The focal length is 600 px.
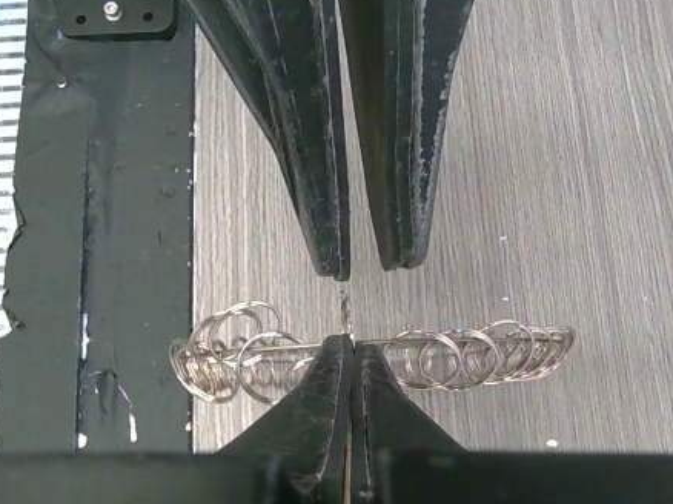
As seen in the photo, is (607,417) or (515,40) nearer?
(607,417)

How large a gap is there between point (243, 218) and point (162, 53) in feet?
0.38

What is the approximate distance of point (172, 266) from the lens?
1.108ft

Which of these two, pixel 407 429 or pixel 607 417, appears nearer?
pixel 407 429

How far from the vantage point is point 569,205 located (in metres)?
0.34

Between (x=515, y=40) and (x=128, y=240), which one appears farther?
(x=515, y=40)

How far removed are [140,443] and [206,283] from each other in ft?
0.30

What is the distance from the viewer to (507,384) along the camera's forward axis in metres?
0.32

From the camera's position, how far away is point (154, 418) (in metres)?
0.32

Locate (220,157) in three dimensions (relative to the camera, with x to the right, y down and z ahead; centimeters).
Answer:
(-6.7, -5.4, 35.3)

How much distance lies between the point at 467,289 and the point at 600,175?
0.339 feet

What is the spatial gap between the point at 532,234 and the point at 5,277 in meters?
0.29

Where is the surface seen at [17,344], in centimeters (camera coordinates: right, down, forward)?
(-17.2, 5.1, 32.9)

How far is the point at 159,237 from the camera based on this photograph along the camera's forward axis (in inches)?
13.46

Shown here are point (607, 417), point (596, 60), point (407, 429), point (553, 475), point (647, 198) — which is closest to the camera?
point (553, 475)

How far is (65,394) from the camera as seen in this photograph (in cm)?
32.1

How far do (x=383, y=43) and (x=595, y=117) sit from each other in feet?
0.98

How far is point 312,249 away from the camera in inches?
4.54

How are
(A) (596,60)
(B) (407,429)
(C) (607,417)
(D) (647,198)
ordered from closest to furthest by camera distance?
(B) (407,429) < (C) (607,417) < (D) (647,198) < (A) (596,60)

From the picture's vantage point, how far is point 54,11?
379 millimetres

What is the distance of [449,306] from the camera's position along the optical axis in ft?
1.07

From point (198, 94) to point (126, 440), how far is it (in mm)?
200

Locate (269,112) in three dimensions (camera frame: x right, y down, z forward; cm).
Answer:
(-1.3, -2.8, 12.4)
